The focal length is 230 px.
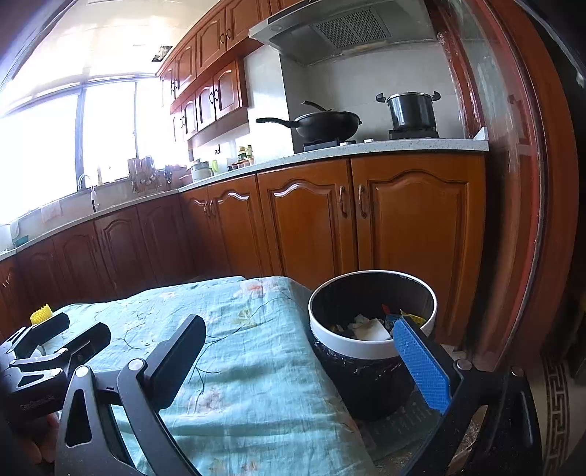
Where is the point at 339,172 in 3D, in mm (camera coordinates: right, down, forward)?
(136, -255, 696)

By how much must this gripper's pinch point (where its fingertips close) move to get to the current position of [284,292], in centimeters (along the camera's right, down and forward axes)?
(-2.5, 4.2, 29.1)

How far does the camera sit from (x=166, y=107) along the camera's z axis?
1522mm

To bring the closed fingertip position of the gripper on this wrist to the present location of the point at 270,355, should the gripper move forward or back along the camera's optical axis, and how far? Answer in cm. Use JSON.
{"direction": "forward", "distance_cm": 12.9}

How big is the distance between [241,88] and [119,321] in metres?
1.368

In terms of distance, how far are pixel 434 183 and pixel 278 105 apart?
0.927 meters

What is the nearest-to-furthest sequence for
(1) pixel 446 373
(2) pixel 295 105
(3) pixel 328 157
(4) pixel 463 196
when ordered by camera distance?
1. (1) pixel 446 373
2. (4) pixel 463 196
3. (3) pixel 328 157
4. (2) pixel 295 105

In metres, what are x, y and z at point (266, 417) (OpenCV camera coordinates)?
(-0.029, 0.156, 0.168)

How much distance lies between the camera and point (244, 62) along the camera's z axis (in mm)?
1036

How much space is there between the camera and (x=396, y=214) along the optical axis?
636 millimetres

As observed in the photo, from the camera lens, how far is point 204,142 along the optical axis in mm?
1810

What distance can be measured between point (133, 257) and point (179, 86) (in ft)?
4.568

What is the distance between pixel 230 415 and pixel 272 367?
3.19 inches

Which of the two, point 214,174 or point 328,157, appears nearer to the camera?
point 328,157

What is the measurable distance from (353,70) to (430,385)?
4.681ft

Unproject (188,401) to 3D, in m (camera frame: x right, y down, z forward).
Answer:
(-0.123, 0.169, 0.191)

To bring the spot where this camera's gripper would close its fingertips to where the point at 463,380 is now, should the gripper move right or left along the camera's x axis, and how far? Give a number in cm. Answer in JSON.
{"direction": "right", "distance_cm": 5.9}

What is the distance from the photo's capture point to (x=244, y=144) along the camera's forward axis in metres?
1.562

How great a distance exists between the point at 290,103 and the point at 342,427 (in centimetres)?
129.3

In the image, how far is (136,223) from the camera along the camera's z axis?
46.63 inches

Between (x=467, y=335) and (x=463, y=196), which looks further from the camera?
(x=467, y=335)

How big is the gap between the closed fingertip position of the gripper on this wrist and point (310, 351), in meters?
0.160

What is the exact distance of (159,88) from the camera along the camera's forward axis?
1515mm

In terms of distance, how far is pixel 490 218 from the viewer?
50.2 centimetres

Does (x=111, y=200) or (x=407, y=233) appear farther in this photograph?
(x=111, y=200)

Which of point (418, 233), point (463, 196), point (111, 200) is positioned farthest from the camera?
point (111, 200)

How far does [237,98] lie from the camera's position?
1130 millimetres
